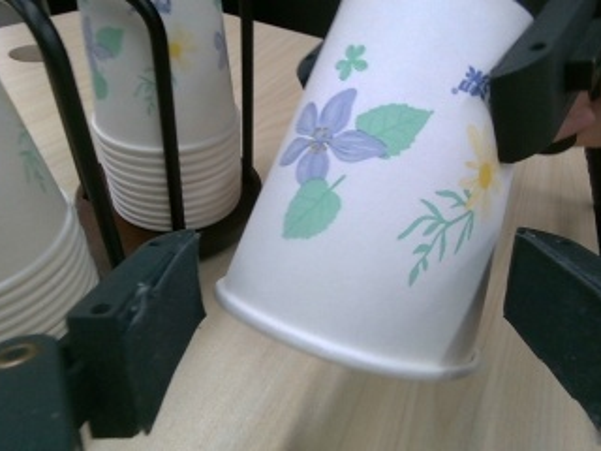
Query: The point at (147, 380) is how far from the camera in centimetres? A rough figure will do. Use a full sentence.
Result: The point at (147, 380) sits 7 cm from the camera.
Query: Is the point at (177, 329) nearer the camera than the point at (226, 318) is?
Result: Yes
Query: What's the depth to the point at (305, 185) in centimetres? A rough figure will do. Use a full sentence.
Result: The point at (305, 185) has a depth from the camera of 9 cm.
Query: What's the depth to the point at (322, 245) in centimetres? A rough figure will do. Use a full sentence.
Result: The point at (322, 245) lies at roughly 8 cm from the camera.
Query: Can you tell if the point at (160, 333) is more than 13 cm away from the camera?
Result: No
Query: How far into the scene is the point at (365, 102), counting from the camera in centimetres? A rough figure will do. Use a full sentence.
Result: The distance from the camera to the point at (365, 102) is 9 cm.
